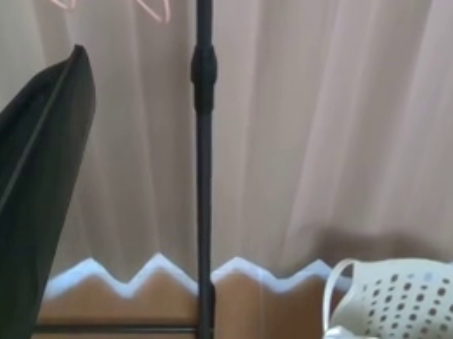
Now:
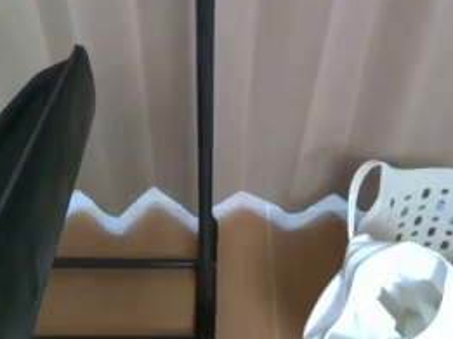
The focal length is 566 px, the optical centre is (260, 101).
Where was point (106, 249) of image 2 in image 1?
[116, 314]
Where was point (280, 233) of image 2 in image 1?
[271, 296]
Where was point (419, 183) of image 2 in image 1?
[388, 270]
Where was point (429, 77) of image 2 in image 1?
[399, 173]
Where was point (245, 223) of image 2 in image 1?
[240, 287]
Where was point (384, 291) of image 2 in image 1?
out of view
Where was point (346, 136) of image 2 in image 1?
[329, 215]
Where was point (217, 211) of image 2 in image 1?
[215, 276]
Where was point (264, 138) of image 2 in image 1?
[256, 217]
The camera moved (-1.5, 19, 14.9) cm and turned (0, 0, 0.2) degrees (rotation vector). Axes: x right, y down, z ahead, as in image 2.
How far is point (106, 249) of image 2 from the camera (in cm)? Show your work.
Same point in image 1: (116, 314)
Lens distortion: small
Without the rotation = (116, 314) rotated by (0, 0, -0.2) degrees = (117, 315)
Parallax in y = 315 - 249 = 66 px
Pixels from centre = 315 - 101 = 214 px
Depth = (focal length * move down - pixels from centre * move ahead) / parallax = (566 * 19 - 214 * 14.9) / 66 = (10754 - 3188.6) / 66 = 7565.4 / 66 = 114.6 cm
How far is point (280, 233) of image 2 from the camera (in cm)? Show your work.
Same point in image 1: (271, 296)
Lens distortion: small
Without the rotation = (271, 296) rotated by (0, 0, -0.2) degrees = (272, 296)
Parallax in y = 296 - 233 = 63 px
Pixels from centre = 296 - 101 = 195 px
Depth = (focal length * move down - pixels from centre * move ahead) / parallax = (566 * 19 - 195 * 14.9) / 63 = (10754 - 2905.5) / 63 = 7848.5 / 63 = 124.6 cm
